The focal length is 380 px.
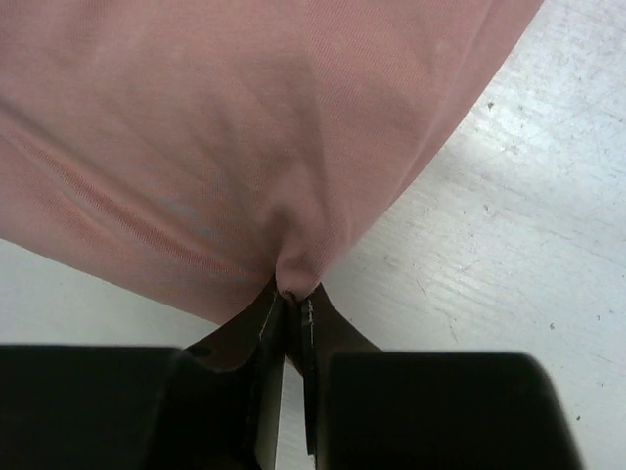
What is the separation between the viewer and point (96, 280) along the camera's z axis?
168 mm

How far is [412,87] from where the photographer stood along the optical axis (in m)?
0.12

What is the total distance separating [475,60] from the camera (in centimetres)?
11.8

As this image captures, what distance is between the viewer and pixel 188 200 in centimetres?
14.4

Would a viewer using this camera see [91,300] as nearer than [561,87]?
No

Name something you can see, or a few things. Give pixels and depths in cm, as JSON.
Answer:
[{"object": "pink-tan t-shirt", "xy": [245, 128], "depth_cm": 13.4}]

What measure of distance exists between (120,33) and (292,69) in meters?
0.06

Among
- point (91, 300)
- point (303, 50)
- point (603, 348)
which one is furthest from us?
point (91, 300)

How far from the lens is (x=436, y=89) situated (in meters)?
0.12

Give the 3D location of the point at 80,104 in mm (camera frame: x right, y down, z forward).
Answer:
(-83, -49, 135)

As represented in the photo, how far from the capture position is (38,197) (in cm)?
14.9

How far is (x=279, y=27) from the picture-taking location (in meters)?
0.12

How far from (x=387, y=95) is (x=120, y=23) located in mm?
91

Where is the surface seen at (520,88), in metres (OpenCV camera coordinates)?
(0.069, -0.051, 0.126)

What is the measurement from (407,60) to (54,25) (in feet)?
0.39

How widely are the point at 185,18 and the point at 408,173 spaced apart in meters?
0.09

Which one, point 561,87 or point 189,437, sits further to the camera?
point 561,87

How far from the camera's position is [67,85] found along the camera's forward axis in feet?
0.44
